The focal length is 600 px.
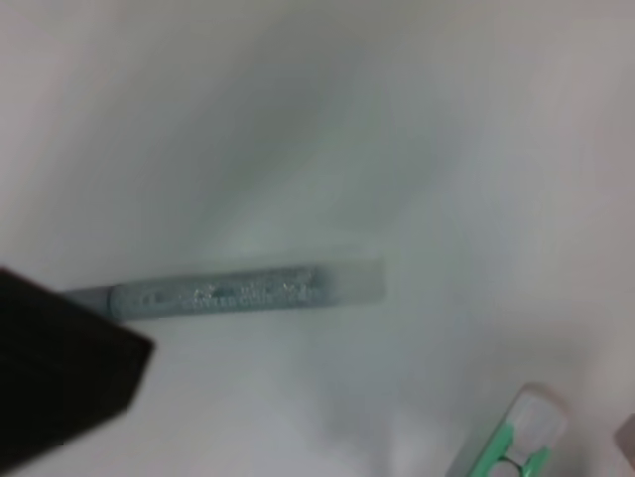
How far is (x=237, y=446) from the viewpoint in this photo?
21.4 cm

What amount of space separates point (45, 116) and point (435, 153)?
15.3 cm

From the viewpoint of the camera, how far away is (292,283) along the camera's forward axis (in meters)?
0.201

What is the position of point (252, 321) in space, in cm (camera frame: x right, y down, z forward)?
(-2.6, 2.9, 21.4)

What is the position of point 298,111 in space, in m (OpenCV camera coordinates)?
(-0.009, -0.045, 0.212)

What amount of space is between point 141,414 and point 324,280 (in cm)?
8.7

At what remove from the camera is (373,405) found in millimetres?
202

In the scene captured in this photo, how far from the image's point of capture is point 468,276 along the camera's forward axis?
195 millimetres

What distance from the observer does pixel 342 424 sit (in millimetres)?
204

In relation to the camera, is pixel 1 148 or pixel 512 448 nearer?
pixel 512 448

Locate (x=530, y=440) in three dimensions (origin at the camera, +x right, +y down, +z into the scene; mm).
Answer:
(61, 59, 180)

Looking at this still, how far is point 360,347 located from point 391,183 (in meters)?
0.056

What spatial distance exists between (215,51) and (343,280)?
0.315 ft

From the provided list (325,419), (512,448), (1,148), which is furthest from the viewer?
(1,148)

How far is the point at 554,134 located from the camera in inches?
7.46

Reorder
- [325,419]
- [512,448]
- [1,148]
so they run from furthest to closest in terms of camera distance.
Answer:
[1,148] > [325,419] > [512,448]

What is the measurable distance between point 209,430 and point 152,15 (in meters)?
0.155

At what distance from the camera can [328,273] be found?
0.206 meters

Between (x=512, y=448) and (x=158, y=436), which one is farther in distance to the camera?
(x=158, y=436)

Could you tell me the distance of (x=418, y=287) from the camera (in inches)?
7.83

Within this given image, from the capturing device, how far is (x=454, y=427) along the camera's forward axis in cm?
19.5

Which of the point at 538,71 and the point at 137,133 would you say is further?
the point at 137,133

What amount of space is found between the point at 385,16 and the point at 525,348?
0.118 meters
